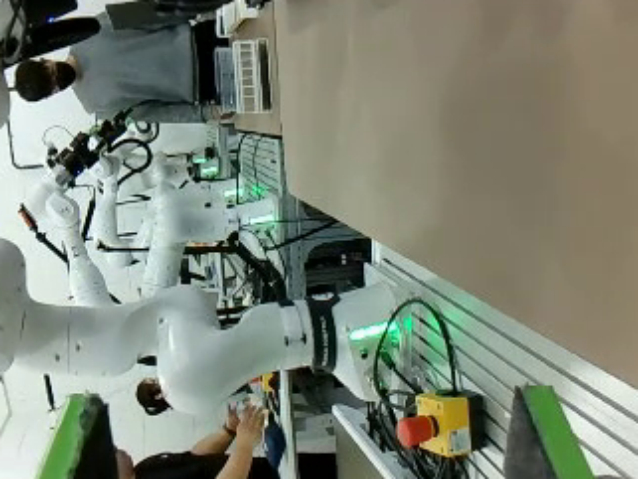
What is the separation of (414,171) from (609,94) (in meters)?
0.312

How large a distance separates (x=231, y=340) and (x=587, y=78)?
0.797 meters

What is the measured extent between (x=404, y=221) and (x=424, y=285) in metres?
0.353

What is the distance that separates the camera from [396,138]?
71.3cm

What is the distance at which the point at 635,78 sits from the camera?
346mm

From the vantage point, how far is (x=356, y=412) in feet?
4.421

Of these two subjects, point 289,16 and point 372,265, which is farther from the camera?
point 372,265

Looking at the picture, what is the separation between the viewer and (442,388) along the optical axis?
1.016 metres

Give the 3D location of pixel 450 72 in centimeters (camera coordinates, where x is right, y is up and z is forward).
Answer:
(10.8, 13.6, 57.4)

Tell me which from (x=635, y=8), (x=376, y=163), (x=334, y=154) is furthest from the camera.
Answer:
(x=334, y=154)

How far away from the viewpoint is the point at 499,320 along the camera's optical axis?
2.723 ft

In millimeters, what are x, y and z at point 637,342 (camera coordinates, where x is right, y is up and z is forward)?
(175, -58, 367)

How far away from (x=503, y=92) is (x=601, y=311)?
17.4 cm

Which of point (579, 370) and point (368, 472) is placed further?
point (368, 472)

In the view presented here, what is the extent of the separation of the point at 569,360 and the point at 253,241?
175.2 cm

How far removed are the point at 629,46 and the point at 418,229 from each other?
0.355 metres

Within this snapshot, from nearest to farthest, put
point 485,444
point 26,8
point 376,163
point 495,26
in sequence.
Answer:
1. point 495,26
2. point 26,8
3. point 376,163
4. point 485,444

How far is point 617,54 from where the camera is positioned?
13.99 inches

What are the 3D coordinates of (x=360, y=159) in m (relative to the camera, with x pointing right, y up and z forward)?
(0.049, 0.093, 0.841)

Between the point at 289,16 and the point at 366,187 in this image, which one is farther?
the point at 289,16

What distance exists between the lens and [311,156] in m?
1.088

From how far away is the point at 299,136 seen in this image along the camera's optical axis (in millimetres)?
1158

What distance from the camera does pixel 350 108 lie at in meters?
0.857
